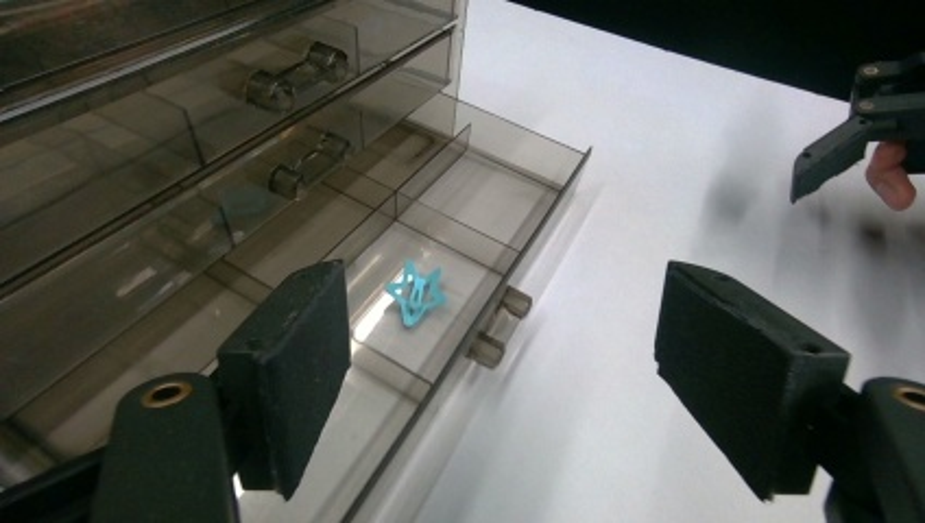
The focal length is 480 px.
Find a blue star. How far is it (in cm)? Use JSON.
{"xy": [417, 295], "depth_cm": 19.9}
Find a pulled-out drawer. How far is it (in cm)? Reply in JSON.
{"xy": [496, 234], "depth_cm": 23.2}
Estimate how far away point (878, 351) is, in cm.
21.1
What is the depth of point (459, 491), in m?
0.152
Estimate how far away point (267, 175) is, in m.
0.158
